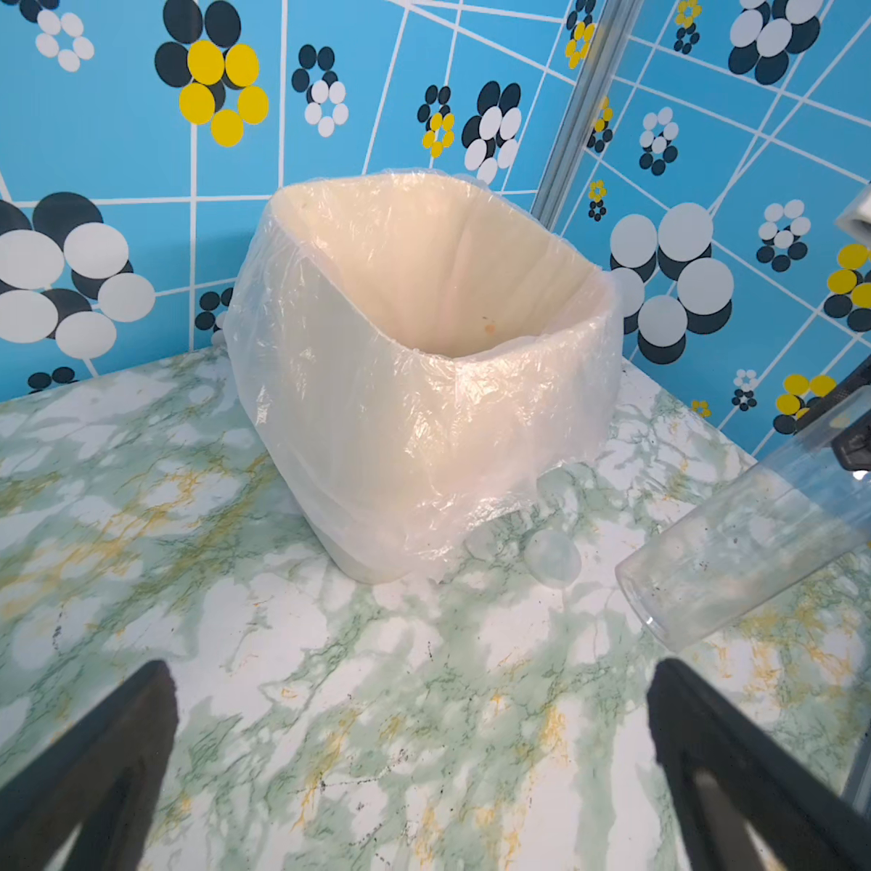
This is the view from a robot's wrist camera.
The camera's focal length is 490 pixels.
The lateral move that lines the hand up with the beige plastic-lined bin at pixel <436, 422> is 1.8cm to the right.
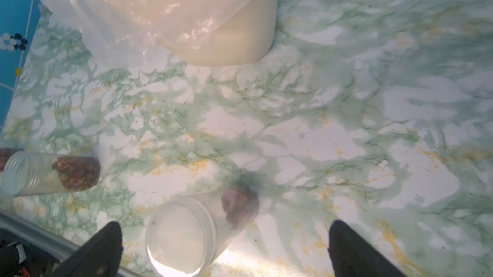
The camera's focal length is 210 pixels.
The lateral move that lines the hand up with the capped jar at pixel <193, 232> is 2.1cm to the left.
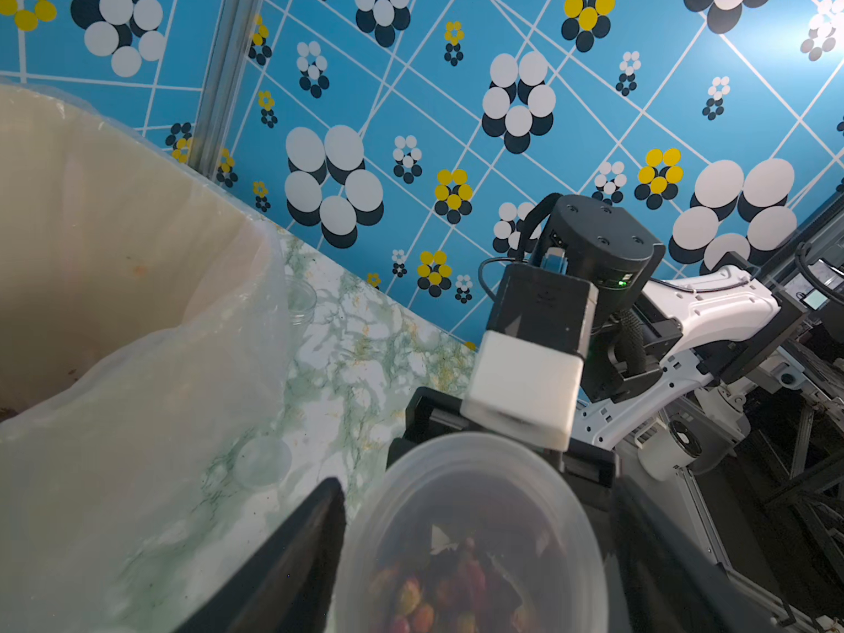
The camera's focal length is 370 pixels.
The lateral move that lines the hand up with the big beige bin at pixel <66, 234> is 32.0cm to the left.
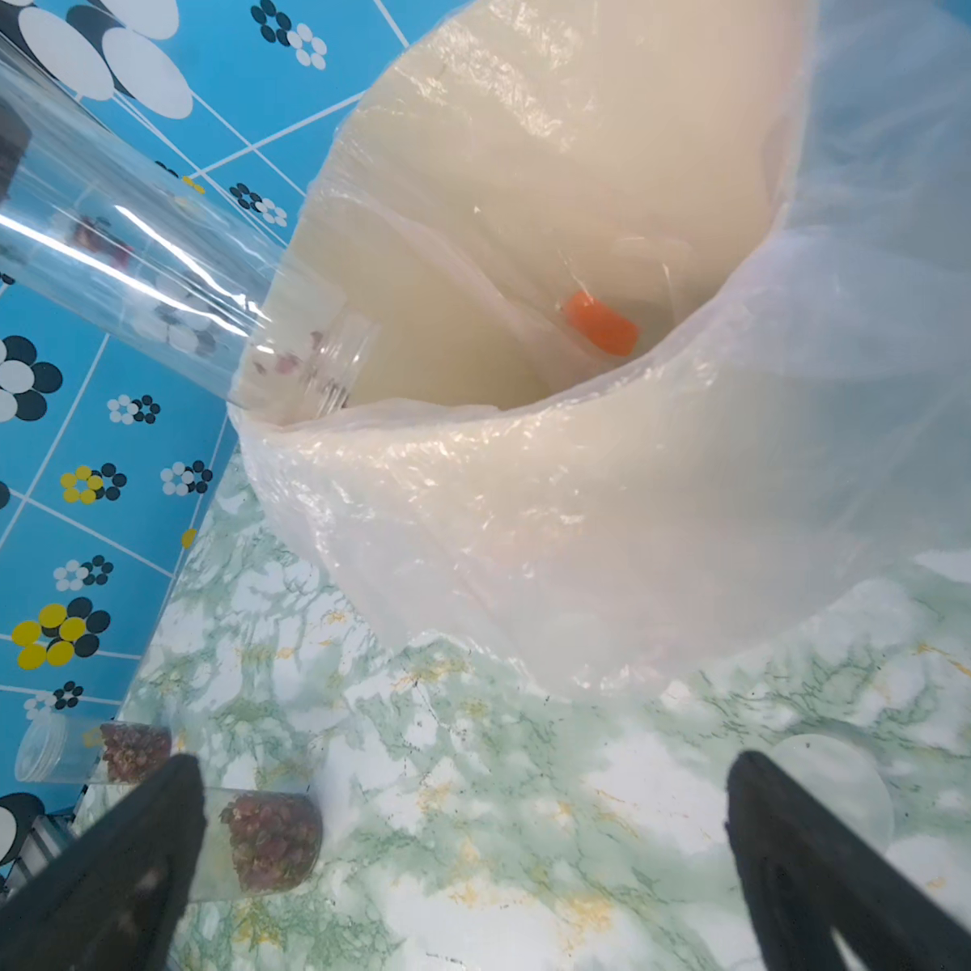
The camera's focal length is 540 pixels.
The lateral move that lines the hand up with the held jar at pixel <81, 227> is 13.1cm to the left.
